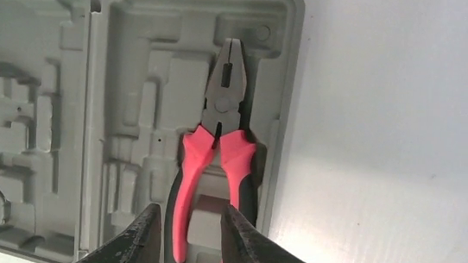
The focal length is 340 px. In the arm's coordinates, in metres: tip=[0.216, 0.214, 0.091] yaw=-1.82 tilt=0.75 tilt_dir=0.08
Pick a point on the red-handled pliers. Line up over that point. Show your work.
Red-handled pliers: at (219, 128)
Where the gripper would land: (224, 176)
Error right in the image: about -0.002 m
Error up in the image: about 0.032 m
Image right, in the arm's axes = (cos(yaw), sin(yaw)) = (cos(-1.82), sin(-1.82)) = (-0.247, -0.969)
Image up, in the arm's axes = (-sin(yaw), cos(yaw)) = (0.969, -0.247)
Move = error right * image right + error up * image up = -0.002 * (-0.247, -0.969) + 0.032 * (0.969, -0.247) = (0.032, -0.006) m
Goal = tip + move = (0.216, 0.214) + (0.032, -0.006) = (0.248, 0.208) m
Distance to move = sqrt(0.032^2 + (-0.006)^2) = 0.033 m
Lined up before moving (within 0.02 m)? 0.033 >= 0.02, so no
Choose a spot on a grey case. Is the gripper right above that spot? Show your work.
Grey case: at (72, 102)
Where the gripper would land: (224, 176)
Error right in the image: about -0.114 m
Error up in the image: about 0.048 m
Image right, in the arm's axes = (cos(yaw), sin(yaw)) = (cos(-1.82), sin(-1.82)) = (-0.247, -0.969)
Image up, in the arm's axes = (-sin(yaw), cos(yaw)) = (0.969, -0.247)
Move = error right * image right + error up * image up = -0.114 * (-0.247, -0.969) + 0.048 * (0.969, -0.247) = (0.075, 0.099) m
Goal = tip + move = (0.216, 0.214) + (0.075, 0.099) = (0.291, 0.313) m
Distance to move = sqrt(0.075^2 + 0.099^2) = 0.124 m
Lined up (within 0.02 m)? 0.124 >= 0.02, so no
